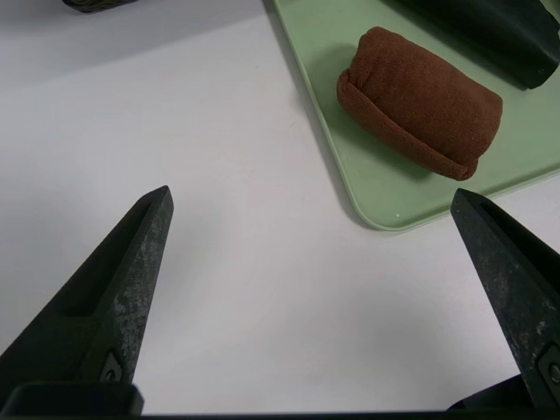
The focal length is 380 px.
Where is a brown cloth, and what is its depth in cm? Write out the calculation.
Location: (424, 108)
Edge pixels: (351, 63), (488, 147)
Apparent size = sqrt((488 - 351)**2 + (147 - 63)**2) = 161 px
True size ~ 11.4 cm
Distance = focal length * true size / apparent size = 380 * 11.4 / 161 = 26.9 cm
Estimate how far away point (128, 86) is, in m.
0.320
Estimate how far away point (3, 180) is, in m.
0.303
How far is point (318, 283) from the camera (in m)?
0.301
